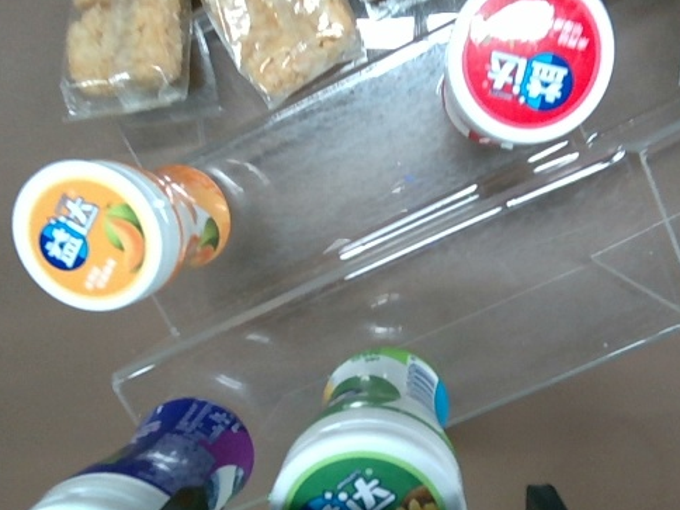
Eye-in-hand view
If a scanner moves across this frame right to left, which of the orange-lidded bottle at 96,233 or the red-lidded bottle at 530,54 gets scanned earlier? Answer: The red-lidded bottle
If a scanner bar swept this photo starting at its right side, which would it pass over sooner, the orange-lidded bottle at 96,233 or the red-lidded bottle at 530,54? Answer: The red-lidded bottle
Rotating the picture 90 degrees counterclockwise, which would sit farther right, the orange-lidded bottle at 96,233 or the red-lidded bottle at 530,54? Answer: The orange-lidded bottle
